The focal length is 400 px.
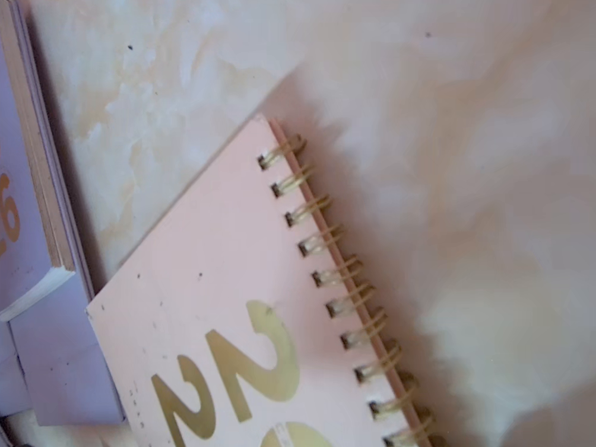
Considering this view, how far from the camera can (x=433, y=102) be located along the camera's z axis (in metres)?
0.093

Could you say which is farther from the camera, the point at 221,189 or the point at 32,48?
the point at 32,48

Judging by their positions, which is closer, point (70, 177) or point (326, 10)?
point (326, 10)

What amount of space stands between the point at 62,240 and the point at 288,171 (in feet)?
0.502

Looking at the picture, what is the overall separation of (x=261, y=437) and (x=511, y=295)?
92mm

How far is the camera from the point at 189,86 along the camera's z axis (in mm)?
154

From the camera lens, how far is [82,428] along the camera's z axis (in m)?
0.262

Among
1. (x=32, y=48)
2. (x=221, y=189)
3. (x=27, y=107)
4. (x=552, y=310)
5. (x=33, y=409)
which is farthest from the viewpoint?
(x=33, y=409)

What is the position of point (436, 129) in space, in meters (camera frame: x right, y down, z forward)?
(0.033, -0.021, 0.093)

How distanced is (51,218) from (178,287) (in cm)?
10.0

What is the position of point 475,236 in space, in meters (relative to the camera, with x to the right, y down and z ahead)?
(0.042, 0.003, 0.089)

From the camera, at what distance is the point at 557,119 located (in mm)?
76

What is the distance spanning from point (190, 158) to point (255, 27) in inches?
2.02

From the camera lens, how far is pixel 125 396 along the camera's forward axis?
196 mm

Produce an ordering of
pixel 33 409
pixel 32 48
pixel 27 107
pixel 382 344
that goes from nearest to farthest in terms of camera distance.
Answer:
1. pixel 382 344
2. pixel 27 107
3. pixel 32 48
4. pixel 33 409

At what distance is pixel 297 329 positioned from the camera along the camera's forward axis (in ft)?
0.380

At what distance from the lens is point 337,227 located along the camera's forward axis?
0.371 ft

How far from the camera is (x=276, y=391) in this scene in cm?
12.4

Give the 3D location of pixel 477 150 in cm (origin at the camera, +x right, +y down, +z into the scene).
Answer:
(4.1, -1.5, 8.7)

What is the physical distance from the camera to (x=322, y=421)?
0.113 meters

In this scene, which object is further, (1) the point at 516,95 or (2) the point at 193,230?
(2) the point at 193,230

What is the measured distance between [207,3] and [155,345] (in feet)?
0.401

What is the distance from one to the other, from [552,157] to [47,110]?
0.249 m
